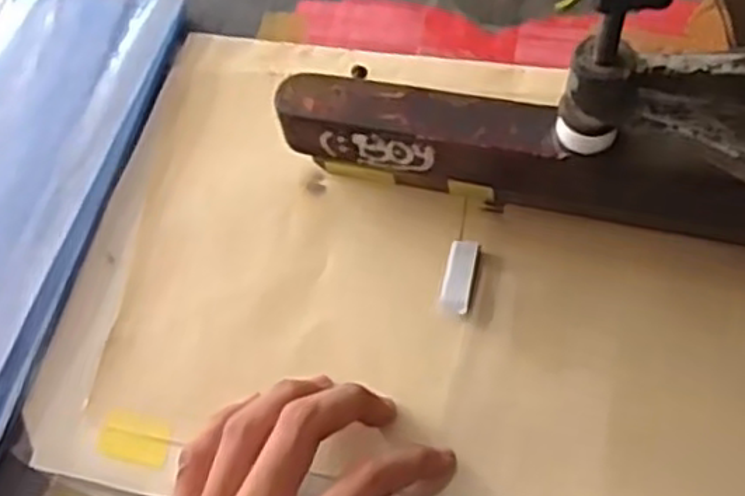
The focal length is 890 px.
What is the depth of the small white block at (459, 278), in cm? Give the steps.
Opposite edges: (468, 240), (451, 315)
Real span ≈ 3.3 cm
Span in pixels = √((468 − 451)² + (315 − 240)²) = 77 px
Depth = focal length × real span ÷ span in pixels = 890 × 3.3 ÷ 77 = 38.1 cm
